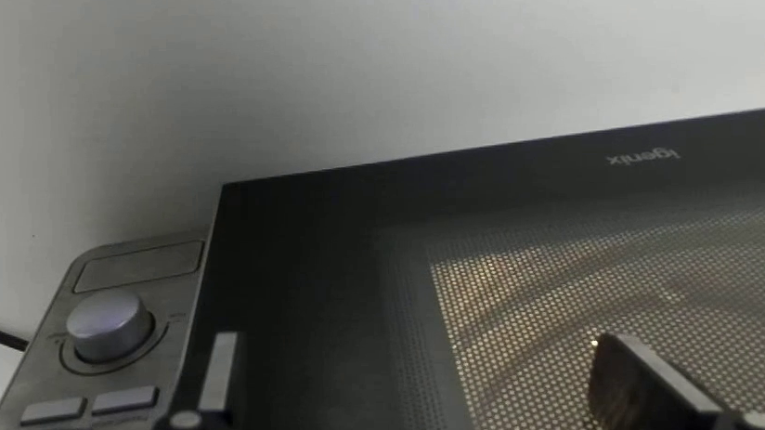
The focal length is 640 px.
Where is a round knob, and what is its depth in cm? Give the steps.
Position in the image: (108, 322)
Edge pixels: (74, 340), (146, 308)
Size in pixels = sqrt((146 - 74)**2 + (340 - 308)**2) = 79 px
Actual size ~ 2.9 cm
Depth = focal length * actual size / size in pixels = 640 * 2.9 / 79 = 23.5 cm
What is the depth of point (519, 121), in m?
0.289
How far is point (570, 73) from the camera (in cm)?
27.6
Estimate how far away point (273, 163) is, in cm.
30.3
